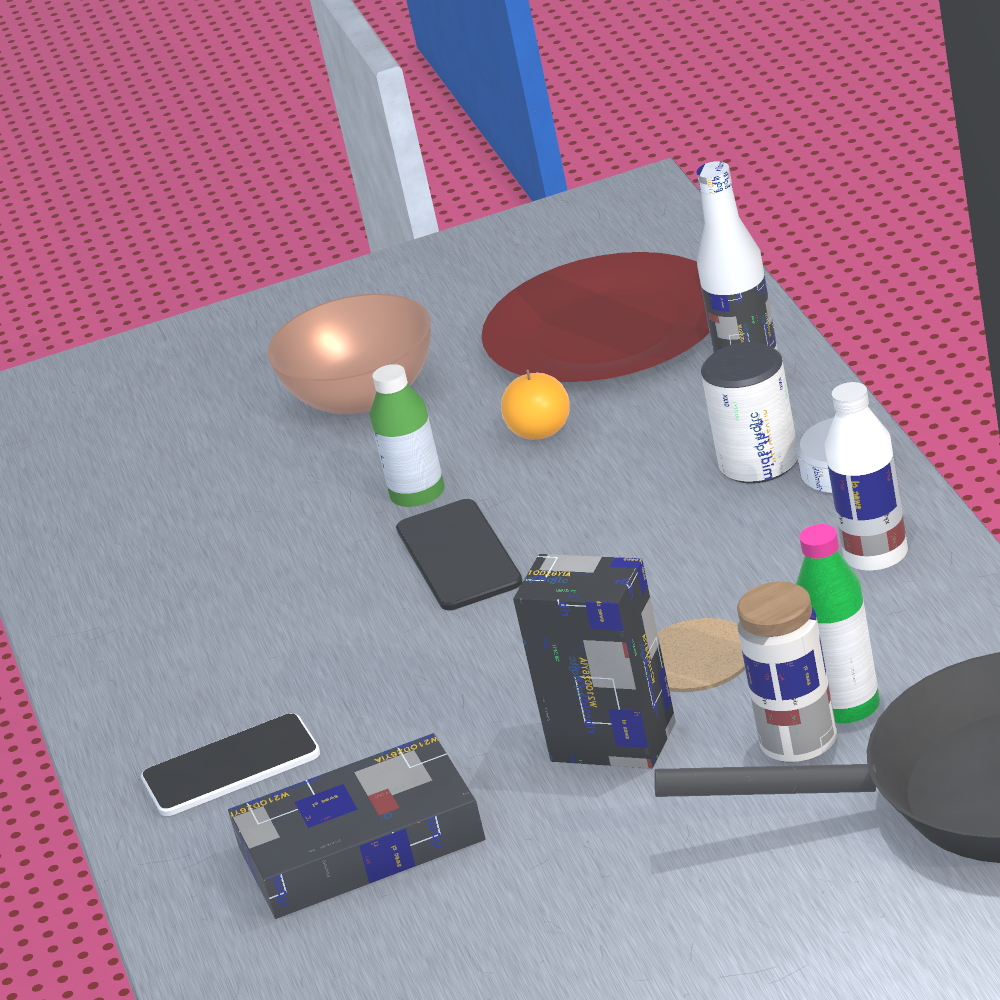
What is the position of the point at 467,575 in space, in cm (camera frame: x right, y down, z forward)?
(-2.9, 6.7, 322.1)

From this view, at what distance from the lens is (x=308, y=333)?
3570 millimetres

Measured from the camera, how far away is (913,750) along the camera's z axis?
113.30 inches

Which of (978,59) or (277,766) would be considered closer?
(277,766)

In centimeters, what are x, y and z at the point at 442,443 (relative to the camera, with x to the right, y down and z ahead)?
(-5.5, -5.4, 343.6)

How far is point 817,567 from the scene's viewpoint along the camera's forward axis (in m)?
2.878

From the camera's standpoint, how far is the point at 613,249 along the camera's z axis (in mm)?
3693

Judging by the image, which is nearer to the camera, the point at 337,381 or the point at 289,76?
the point at 337,381

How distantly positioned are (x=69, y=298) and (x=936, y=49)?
1.505 m

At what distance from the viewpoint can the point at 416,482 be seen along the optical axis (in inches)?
131.39

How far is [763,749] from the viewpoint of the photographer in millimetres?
2921

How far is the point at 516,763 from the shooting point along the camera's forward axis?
9.794ft

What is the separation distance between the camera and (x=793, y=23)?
20.442 feet

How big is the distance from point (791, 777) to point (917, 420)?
2.327 m

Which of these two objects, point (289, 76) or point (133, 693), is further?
point (289, 76)

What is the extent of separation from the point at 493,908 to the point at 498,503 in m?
0.590

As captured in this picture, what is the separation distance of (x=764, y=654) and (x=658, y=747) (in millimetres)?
152
